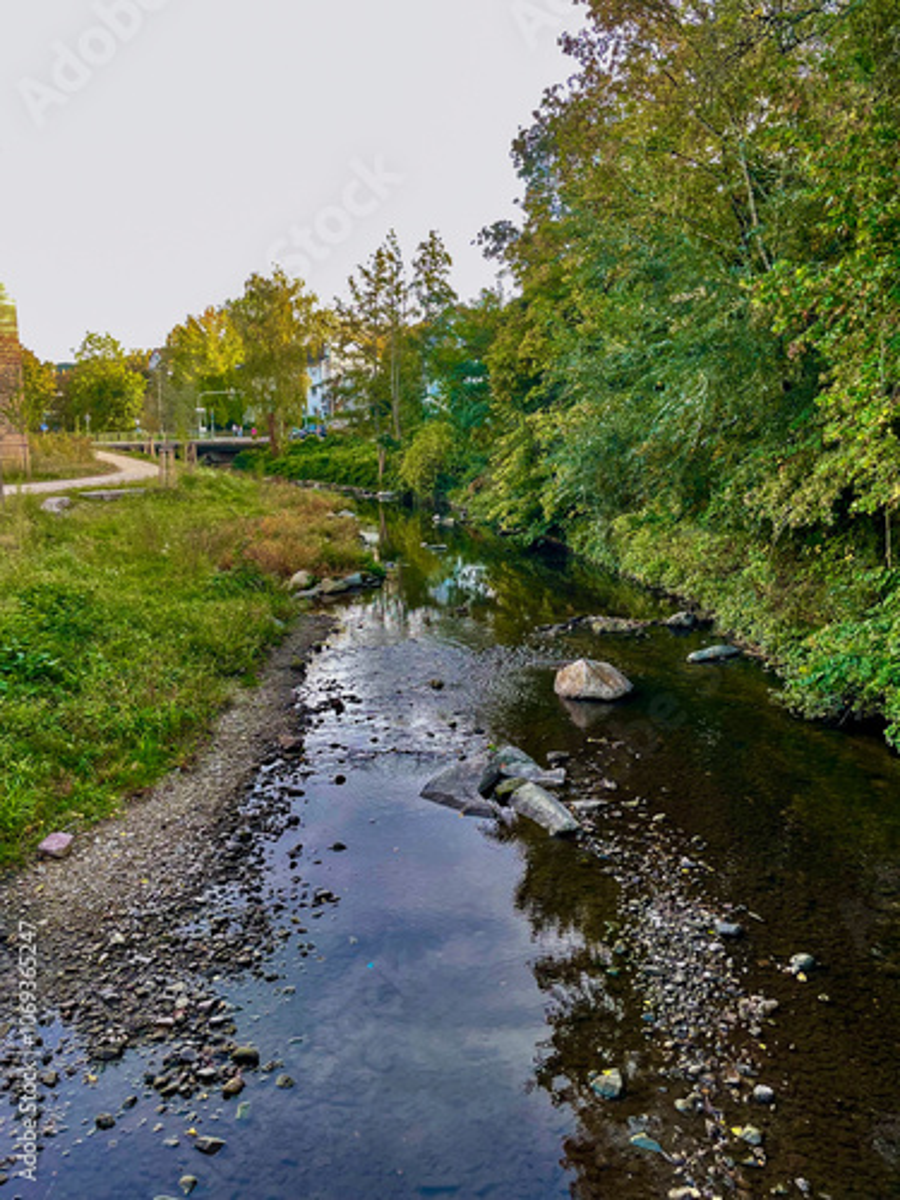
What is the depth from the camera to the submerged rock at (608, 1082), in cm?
529.3
